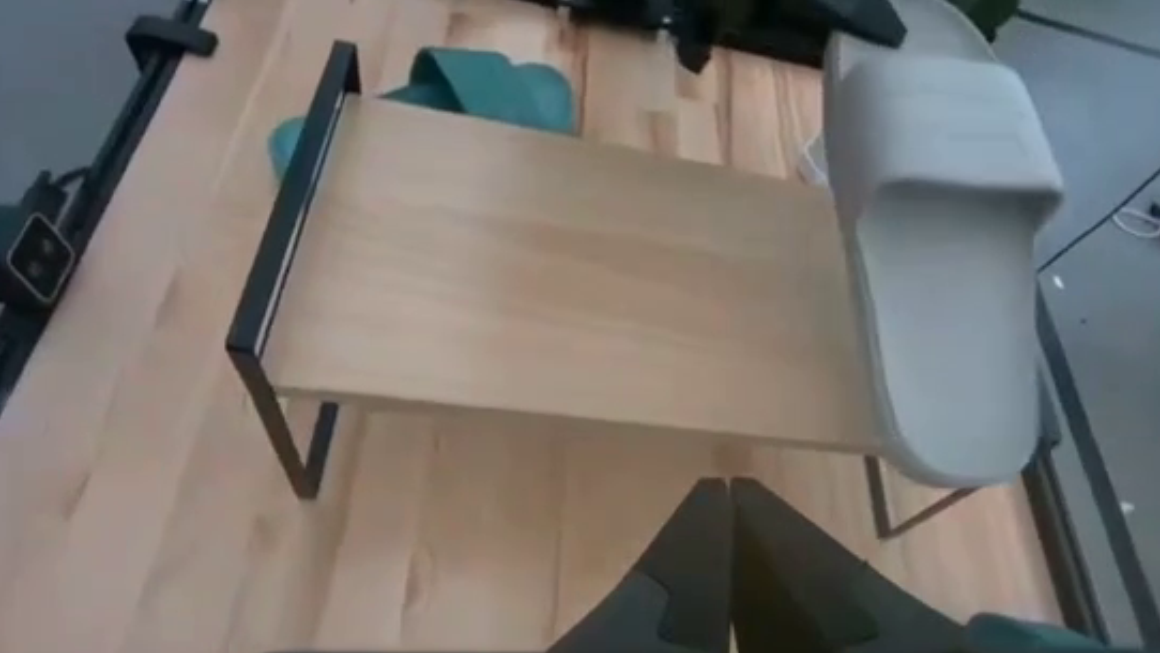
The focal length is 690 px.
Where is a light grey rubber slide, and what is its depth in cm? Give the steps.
Pixel: (942, 172)
Opposite edges: (850, 257), (1049, 215)
Size in the image = √((1049 - 850)² + (257 - 215)²) = 203 px
Physical size ≈ 10.0 cm
Distance = focal length × physical size / size in the image = 690 × 10.0 / 203 = 34.0 cm
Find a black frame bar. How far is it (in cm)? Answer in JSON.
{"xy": [253, 320], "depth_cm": 28.4}
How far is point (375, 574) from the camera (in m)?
0.413
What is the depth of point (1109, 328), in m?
2.038
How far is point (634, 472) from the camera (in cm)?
49.1
